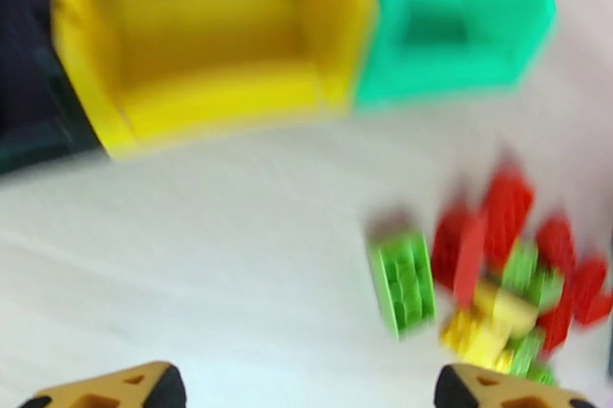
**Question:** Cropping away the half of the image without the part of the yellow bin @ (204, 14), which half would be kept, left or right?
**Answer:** left

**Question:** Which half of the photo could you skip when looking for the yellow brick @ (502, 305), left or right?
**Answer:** left

